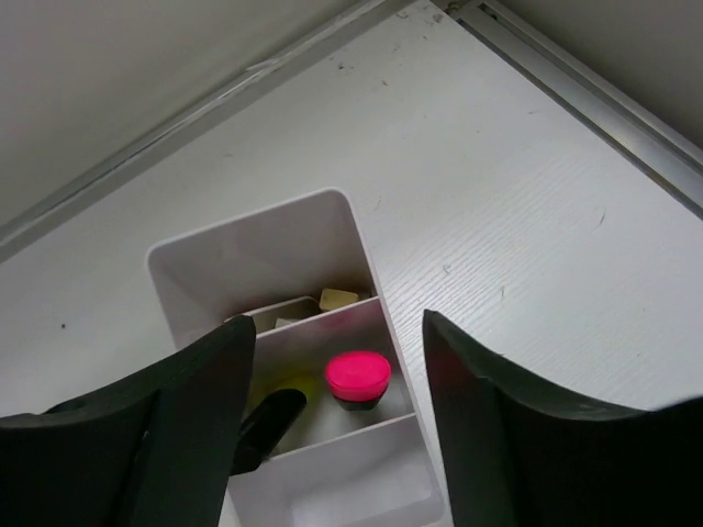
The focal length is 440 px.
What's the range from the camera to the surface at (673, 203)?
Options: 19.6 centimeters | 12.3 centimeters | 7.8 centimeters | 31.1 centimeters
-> 31.1 centimeters
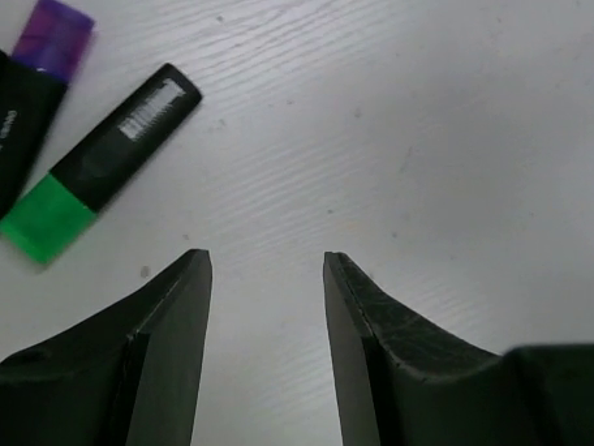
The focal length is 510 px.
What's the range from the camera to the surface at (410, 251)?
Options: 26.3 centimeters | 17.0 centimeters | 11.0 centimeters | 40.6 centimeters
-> 26.3 centimeters
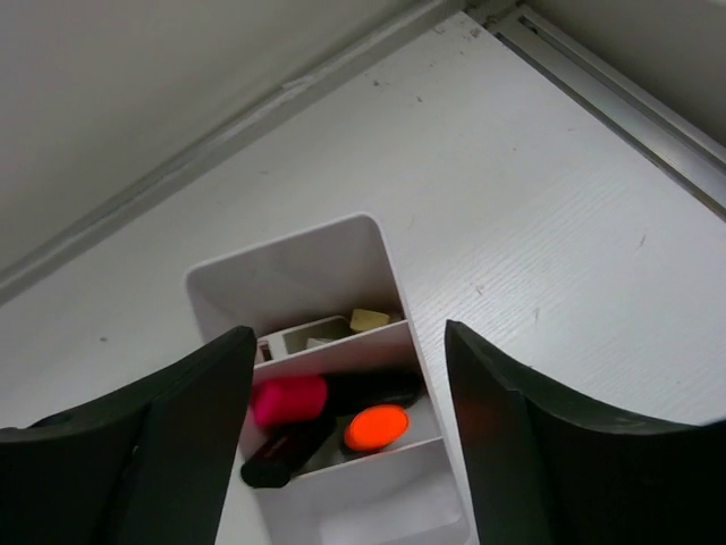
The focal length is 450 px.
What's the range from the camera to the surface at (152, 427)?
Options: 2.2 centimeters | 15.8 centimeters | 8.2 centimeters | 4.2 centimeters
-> 8.2 centimeters
